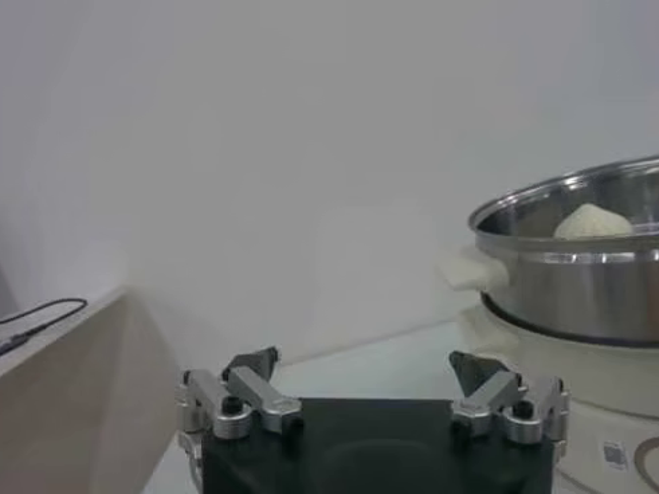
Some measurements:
sensor-to-pixel (137, 239) distance: 28 in
real distance pixel (94, 361) to pixel (153, 301): 6 in
depth order pixel (168, 219) vs pixel (502, 302) - farther: pixel (168, 219)
sensor-to-pixel (251, 138) distance: 27 in
distance camera to pixel (153, 301): 29 in
distance from camera to pixel (383, 210): 27 in
camera depth of pixel (94, 361): 30 in
